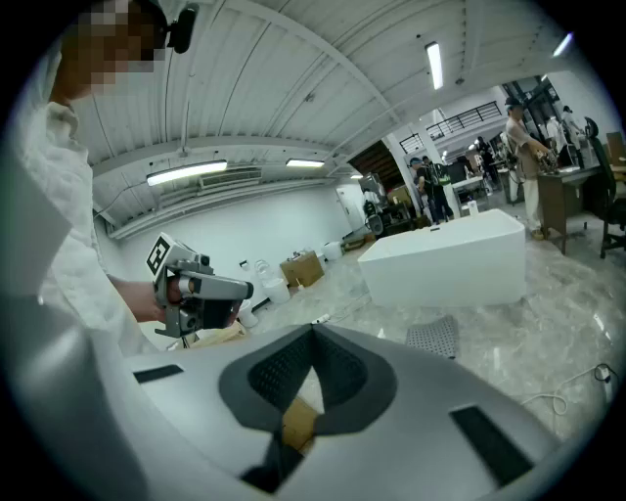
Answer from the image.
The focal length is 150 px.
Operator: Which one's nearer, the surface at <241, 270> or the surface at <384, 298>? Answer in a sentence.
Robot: For the surface at <241, 270> versus the surface at <384, 298>, closer to the camera is the surface at <384, 298>.
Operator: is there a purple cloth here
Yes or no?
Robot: No.
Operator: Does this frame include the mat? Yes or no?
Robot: Yes.
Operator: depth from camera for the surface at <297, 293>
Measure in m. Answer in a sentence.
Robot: The surface at <297, 293> has a depth from the camera of 2.91 metres.
